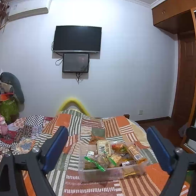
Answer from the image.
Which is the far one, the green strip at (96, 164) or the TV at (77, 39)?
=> The TV.
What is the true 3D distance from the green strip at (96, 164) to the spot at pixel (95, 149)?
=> 0.5 feet.
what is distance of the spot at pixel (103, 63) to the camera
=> 5.7 feet.
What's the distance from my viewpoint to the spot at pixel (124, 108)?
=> 6.5 feet.
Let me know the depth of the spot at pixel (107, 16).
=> 5.1 feet.
